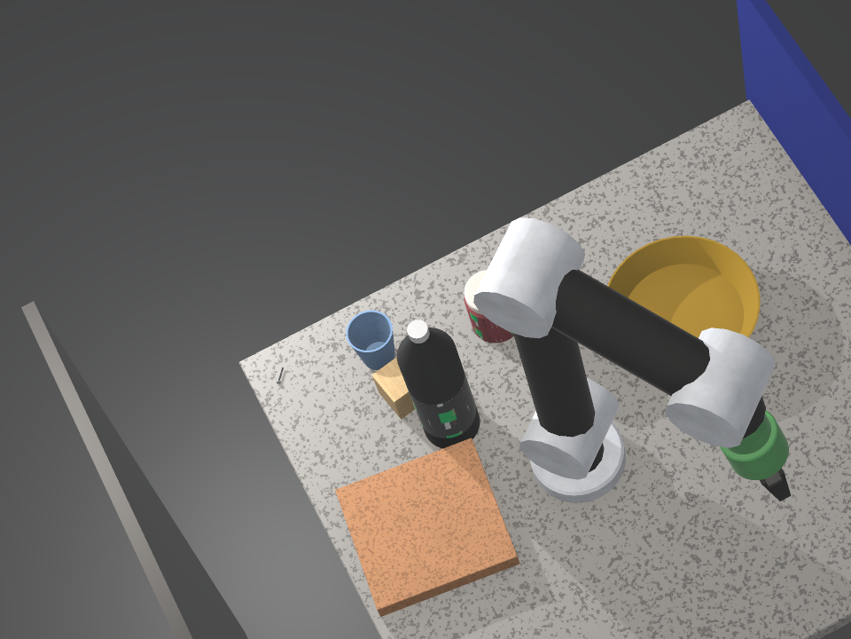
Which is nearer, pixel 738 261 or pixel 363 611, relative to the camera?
pixel 738 261

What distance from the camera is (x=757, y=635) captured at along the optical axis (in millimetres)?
3586

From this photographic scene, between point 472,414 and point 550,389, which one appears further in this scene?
point 472,414

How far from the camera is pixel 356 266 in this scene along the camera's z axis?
5071mm

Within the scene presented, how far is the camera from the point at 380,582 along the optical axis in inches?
145.36

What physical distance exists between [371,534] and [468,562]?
0.156 metres

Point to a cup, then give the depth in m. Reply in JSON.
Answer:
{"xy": [371, 338], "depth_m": 3.905}

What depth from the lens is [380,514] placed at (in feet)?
12.286

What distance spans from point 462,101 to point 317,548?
1.031 metres

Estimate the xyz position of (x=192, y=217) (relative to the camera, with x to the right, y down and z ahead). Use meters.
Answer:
(-0.485, -0.211, 5.194)

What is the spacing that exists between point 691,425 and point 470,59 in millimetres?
2117

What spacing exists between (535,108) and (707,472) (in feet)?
5.300

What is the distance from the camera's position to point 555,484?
146.20 inches

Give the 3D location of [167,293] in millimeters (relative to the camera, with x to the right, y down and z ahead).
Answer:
(-530, -54, 5118)

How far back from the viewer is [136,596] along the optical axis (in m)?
4.805

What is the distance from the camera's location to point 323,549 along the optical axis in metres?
4.786

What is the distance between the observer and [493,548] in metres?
3.687

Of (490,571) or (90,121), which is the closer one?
(490,571)
